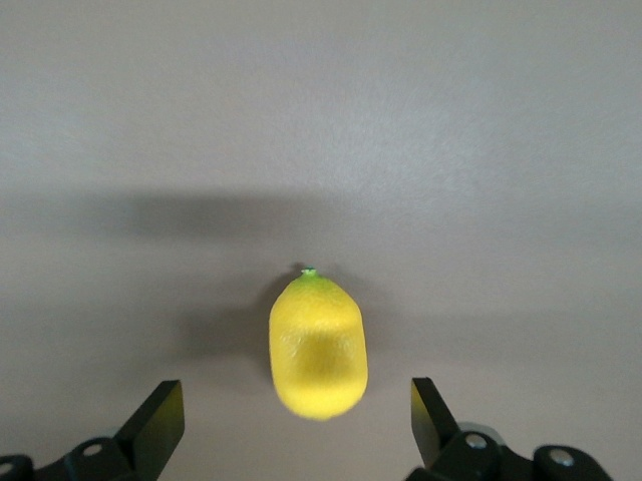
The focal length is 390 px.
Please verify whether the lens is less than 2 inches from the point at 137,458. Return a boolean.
False

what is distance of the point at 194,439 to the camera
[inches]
10.8

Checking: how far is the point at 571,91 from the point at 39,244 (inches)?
14.1

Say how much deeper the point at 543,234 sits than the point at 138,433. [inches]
5.7

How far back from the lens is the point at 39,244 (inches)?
9.9

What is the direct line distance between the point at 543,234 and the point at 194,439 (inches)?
11.1

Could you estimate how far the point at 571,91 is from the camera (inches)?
9.7

